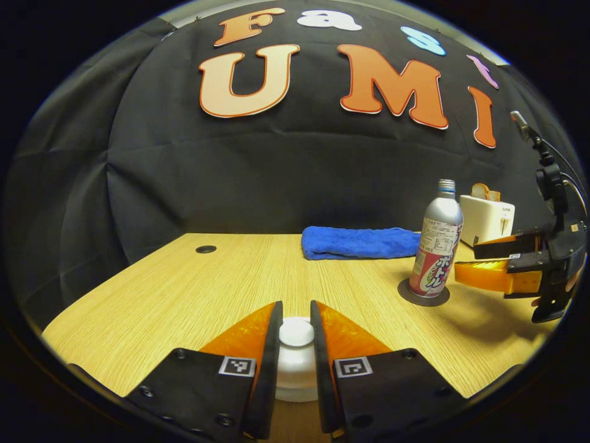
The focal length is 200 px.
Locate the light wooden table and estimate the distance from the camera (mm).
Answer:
[218, 288], 295 mm

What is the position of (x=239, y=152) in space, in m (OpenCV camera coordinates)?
(-0.149, -0.213, 0.489)

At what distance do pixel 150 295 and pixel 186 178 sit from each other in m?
0.398

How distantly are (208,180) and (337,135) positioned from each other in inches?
15.19

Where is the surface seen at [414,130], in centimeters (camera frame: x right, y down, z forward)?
(34.3, -29.8, 43.3)

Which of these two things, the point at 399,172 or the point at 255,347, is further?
the point at 399,172

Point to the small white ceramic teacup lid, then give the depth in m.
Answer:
(297, 333), 0.098 m

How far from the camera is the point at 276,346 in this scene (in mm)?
83

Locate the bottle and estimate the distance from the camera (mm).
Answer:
(439, 246), 213 mm

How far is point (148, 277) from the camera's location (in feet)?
0.967

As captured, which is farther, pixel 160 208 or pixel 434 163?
pixel 160 208

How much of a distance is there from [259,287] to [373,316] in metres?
0.188

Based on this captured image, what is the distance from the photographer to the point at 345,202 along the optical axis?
540 millimetres

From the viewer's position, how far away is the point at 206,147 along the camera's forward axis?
18.92 inches

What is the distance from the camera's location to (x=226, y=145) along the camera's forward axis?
0.481 meters

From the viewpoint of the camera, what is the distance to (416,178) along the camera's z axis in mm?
493

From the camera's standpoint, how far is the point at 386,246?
410mm

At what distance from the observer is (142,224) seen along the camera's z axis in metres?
0.505

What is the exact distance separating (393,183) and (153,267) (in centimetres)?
65.7

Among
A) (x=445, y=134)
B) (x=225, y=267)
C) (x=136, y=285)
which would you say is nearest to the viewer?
(x=136, y=285)
